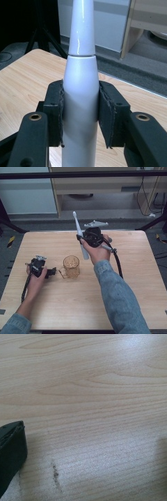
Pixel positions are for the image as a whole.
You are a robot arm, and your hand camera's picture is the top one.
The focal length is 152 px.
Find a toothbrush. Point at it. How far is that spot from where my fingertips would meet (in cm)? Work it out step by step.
Where the fingertips would meet: at (78, 92), depth ≈ 11.2 cm
Toothbrush: at (80, 86), depth ≈ 8.7 cm
Ahead = object depth − fingertip depth = 8.7 − 11.2 = -2.5 cm
Right of the fingertips ≈ -0.1 cm
Down from the fingertips ≈ -0.5 cm
Total distance = √(ahead² + right² + down²) = √((-2.5)² + (-0.1)² + (-0.5)²) = 2.6 cm
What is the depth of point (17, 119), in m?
0.354
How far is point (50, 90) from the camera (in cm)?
9.0
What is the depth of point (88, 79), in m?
0.087
